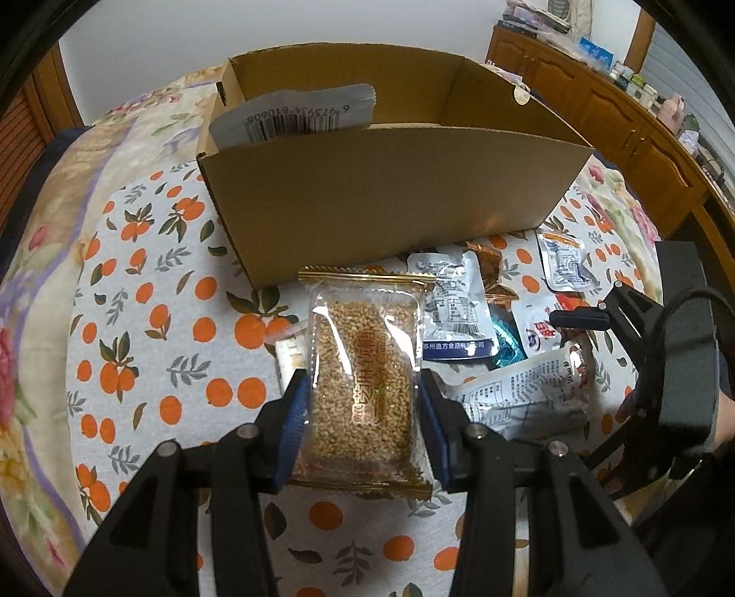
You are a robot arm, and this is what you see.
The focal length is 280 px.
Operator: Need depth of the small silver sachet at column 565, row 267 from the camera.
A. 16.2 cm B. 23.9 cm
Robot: B
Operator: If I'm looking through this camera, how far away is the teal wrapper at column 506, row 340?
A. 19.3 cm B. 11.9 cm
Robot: A
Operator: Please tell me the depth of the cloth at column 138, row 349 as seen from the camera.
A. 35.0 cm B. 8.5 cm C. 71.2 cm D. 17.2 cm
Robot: D
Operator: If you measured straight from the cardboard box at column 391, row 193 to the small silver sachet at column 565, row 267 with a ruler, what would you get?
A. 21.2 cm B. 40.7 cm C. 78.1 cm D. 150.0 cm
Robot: A
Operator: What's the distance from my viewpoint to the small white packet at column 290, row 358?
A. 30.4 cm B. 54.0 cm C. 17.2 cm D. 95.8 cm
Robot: C
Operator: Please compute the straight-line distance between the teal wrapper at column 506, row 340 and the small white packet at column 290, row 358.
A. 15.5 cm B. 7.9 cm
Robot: A
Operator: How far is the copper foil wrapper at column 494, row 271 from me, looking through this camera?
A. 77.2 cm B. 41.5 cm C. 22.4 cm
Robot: C
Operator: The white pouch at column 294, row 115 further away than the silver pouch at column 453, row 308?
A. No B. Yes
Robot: A
